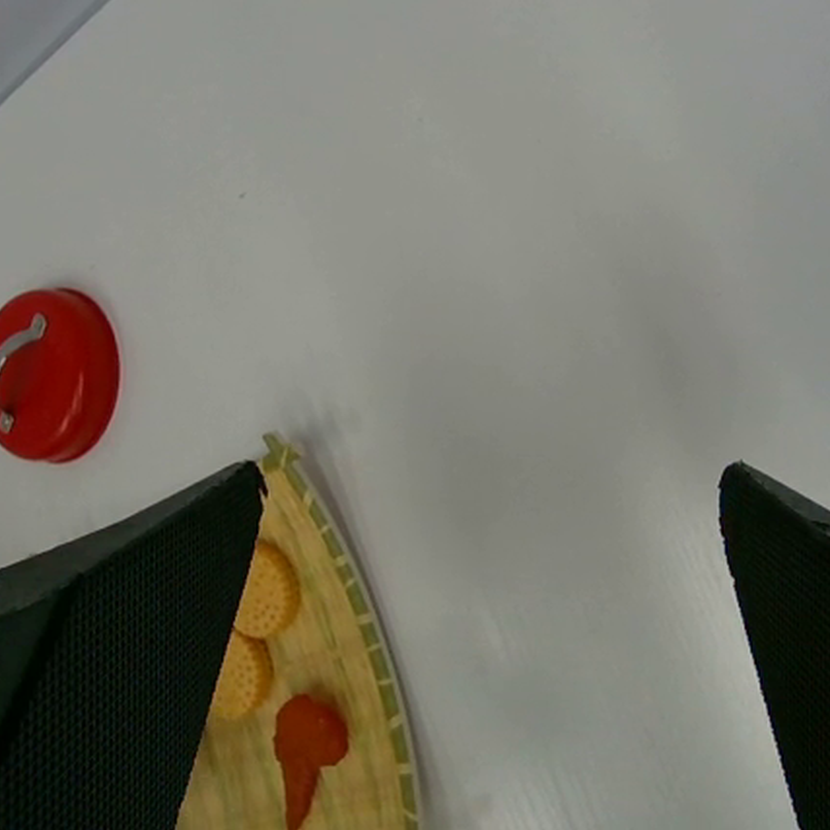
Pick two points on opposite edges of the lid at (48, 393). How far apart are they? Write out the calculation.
True span ≈ 10.5 cm
Edges: (48, 288), (48, 461)
Span in pixels = 461 - 288 = 173 px
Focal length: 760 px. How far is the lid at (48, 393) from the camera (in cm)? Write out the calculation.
Depth = focal length · true span / span in pixels = 760 · 10.5 / 173 = 46.1 cm
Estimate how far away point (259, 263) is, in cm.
41.5
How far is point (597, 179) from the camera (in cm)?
33.6
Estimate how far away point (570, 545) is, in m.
0.334
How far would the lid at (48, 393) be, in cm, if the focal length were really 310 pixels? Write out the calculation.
Depth = focal length · true span / span in pixels = 310 · 10.5 / 173 = 18.8 cm
